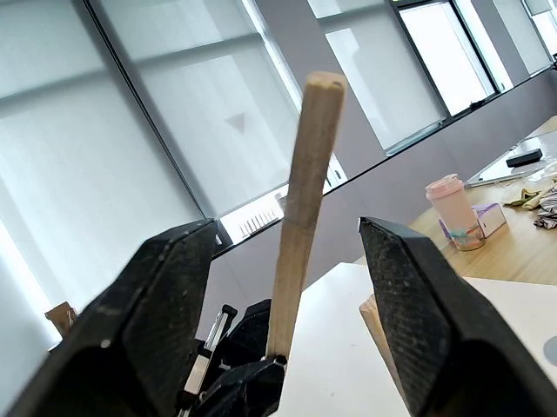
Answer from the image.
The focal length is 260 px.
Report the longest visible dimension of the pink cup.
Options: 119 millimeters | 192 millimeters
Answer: 192 millimeters
